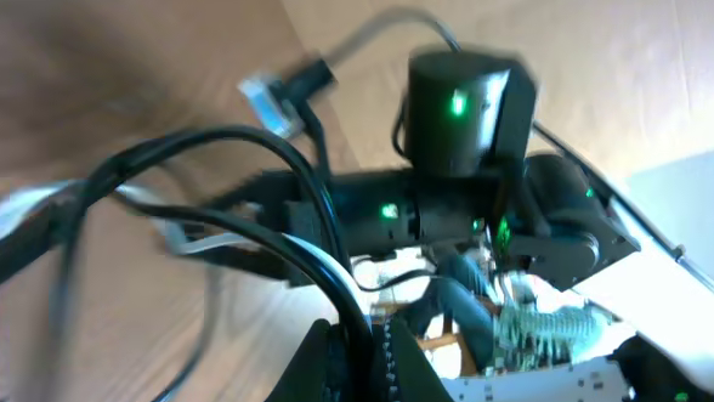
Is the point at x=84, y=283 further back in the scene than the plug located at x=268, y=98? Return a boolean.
True
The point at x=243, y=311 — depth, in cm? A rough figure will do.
Approximately 46 centimeters
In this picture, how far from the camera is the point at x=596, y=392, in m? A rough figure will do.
Approximately 0.36 meters
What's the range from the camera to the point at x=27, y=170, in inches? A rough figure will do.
Approximately 12 inches
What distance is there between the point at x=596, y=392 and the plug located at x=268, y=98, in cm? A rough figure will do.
Approximately 39 centimeters
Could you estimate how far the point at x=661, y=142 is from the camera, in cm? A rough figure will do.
Approximately 77 centimeters
